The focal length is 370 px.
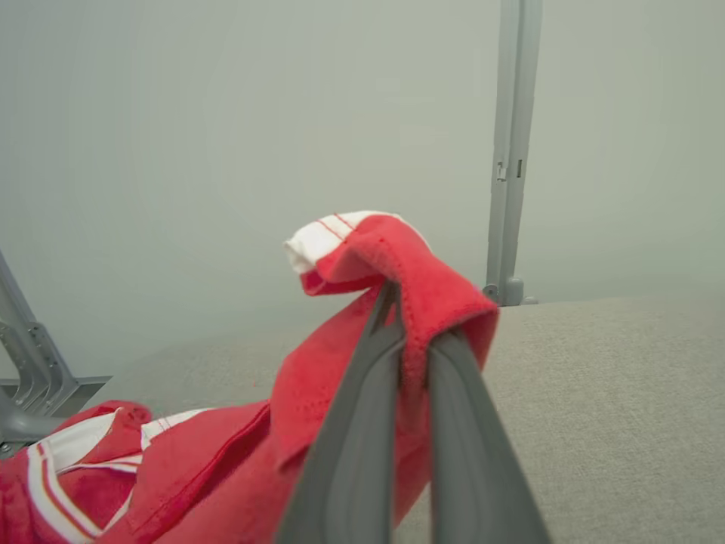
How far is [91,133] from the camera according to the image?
647 mm

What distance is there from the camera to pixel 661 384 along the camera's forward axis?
12.76 inches

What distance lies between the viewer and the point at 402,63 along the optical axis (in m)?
0.586

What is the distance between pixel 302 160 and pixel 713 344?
0.638 m

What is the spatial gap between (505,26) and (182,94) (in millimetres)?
535

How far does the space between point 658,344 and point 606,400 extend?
0.126m

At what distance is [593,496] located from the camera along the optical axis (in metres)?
0.250

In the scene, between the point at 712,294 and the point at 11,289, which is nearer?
the point at 712,294

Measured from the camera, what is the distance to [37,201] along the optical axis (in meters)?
0.702

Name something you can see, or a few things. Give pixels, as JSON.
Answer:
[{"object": "garment", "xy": [400, 273]}]

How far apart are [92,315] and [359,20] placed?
77.7 centimetres

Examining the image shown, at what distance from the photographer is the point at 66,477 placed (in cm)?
27.2

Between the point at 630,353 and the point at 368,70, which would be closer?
the point at 630,353

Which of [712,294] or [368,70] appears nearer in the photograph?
[712,294]

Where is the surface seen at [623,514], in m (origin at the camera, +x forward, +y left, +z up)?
(0.237, -0.180, -0.168)

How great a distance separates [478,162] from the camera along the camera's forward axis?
655 mm

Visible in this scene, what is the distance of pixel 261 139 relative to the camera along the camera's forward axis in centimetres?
64.7

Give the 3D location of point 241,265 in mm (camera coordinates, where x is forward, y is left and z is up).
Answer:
(757, 237, 13)
